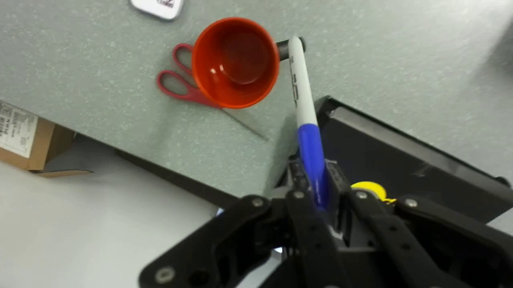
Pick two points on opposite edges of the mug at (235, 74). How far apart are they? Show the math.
Real span ≈ 8.8 cm
Edge pixels: (235, 17), (235, 108)
Span in pixels = 108 - 17 = 91 px
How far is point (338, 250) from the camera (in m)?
0.088
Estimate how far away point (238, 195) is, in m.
0.448
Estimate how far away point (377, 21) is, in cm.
34.6
